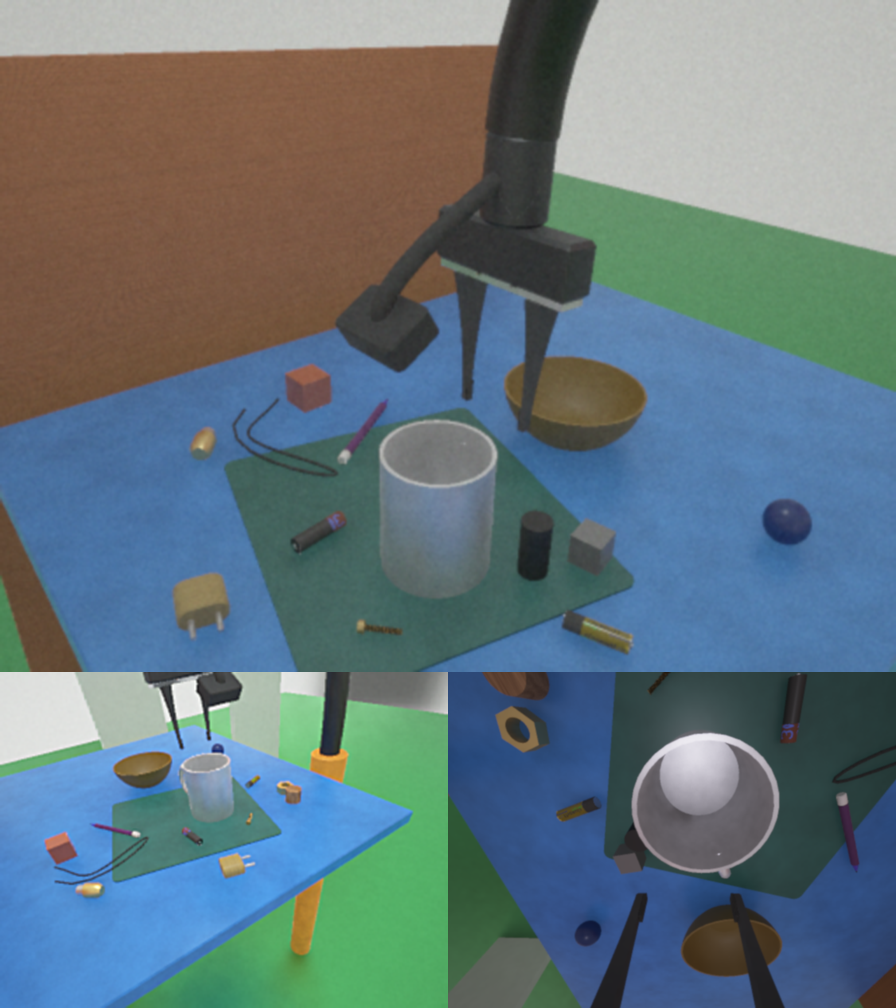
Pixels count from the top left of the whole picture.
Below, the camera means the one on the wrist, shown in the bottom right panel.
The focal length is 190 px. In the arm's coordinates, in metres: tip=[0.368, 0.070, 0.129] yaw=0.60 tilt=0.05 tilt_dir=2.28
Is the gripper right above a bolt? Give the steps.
Bolt: at (664, 674)
Where the gripper would land: (690, 819)
Gap right in the image ≈ -0.023 m
Gap up in the image ≈ 0.135 m
Image right, in the arm's axes = (cos(yaw), sin(yaw)) = (cos(0.60), sin(0.60)) = (0.825, 0.565)
Image up, in the arm's axes = (-sin(yaw), cos(yaw)) = (-0.565, 0.825)
Move = gap right × image right + gap up × image up = -0.023 × (0.825, 0.565) + 0.135 × (-0.565, 0.825) = (-0.095, 0.098) m
New position = tip + move = (0.368, 0.070) + (-0.095, 0.098) = (0.273, 0.168) m
Distance to move = √((-0.095)² + 0.098²) = 0.136 m
Lined up (within 0.02 m)? 0.136 ≥ 0.02, so no
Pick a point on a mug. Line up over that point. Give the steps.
Mug: at (705, 803)
Where the gripper would land: (690, 819)
Gap right in the image ≈ 0.018 m
Gap up in the image ≈ 0.023 m
Image right, in the arm's axes = (cos(yaw), sin(yaw)) = (cos(0.60), sin(0.60)) = (0.825, 0.565)
Image up, in the arm's axes = (-sin(yaw), cos(yaw)) = (-0.565, 0.825)
Move = gap right × image right + gap up × image up = 0.018 × (0.825, 0.565) + 0.023 × (-0.565, 0.825) = (0.002, 0.029) m
New position = tip + move = (0.368, 0.070) + (0.002, 0.029) = (0.370, 0.099) m
Distance to move = √(0.002² + 0.029²) = 0.029 m
Lined up before moving (within 0.02 m)? 0.029 ≥ 0.02, so no
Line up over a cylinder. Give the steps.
Cylinder: at (515, 673)
Where the gripper would land: (690, 819)
Gap right in the image ≈ -0.134 m
Gap up in the image ≈ 0.129 m
Image right, in the arm's axes = (cos(yaw), sin(yaw)) = (cos(0.60), sin(0.60)) = (0.825, 0.565)
Image up, in the arm's axes = (-sin(yaw), cos(yaw)) = (-0.565, 0.825)
Move = gap right × image right + gap up × image up = -0.134 × (0.825, 0.565) + 0.129 × (-0.565, 0.825) = (-0.183, 0.031) m
New position = tip + move = (0.368, 0.070) + (-0.183, 0.031) = (0.185, 0.101) m
Distance to move = √((-0.183)² + 0.031²) = 0.186 m
Lined up before moving (within 0.02 m)? 0.186 ≥ 0.02, so no
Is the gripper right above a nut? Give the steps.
Nut: at (515, 732)
Where the gripper would land: (690, 819)
Gap right in the image ≈ -0.167 m
Gap up in the image ≈ 0.090 m
Image right, in the arm's axes = (cos(yaw), sin(yaw)) = (cos(0.60), sin(0.60)) = (0.825, 0.565)
Image up, in the arm's axes = (-sin(yaw), cos(yaw)) = (-0.565, 0.825)
Move = gap right × image right + gap up × image up = -0.167 × (0.825, 0.565) + 0.090 × (-0.565, 0.825) = (-0.189, -0.020) m
New position = tip + move = (0.368, 0.070) + (-0.189, -0.020) = (0.179, 0.050) m
Distance to move = √((-0.189)² + (-0.020)²) = 0.190 m
Lined up (within 0.02 m)? 0.190 ≥ 0.02, so no
